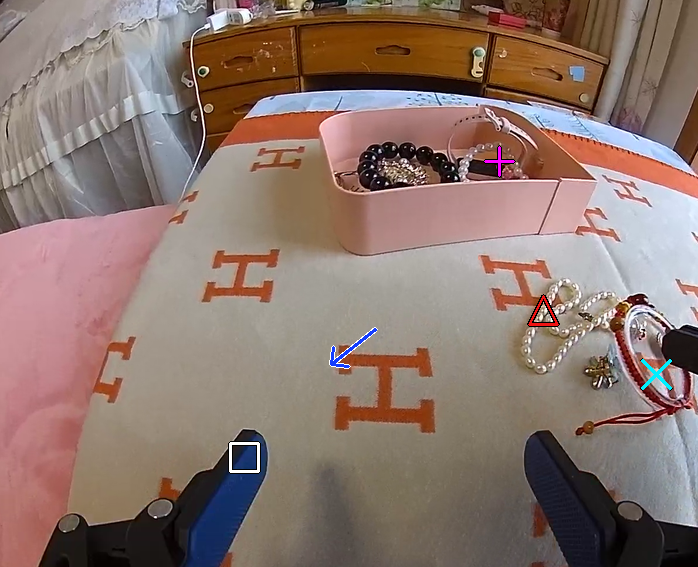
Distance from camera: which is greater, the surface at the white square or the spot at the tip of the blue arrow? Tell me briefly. the spot at the tip of the blue arrow
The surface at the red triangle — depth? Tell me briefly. Around 18.3 cm.
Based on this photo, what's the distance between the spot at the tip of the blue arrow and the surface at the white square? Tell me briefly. 8.3 cm
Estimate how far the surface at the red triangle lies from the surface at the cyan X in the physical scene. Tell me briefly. Best guess: 8.5 cm.
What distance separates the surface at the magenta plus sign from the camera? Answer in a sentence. Its depth is about 29.8 cm.
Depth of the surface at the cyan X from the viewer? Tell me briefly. Depth: 15.0 cm.
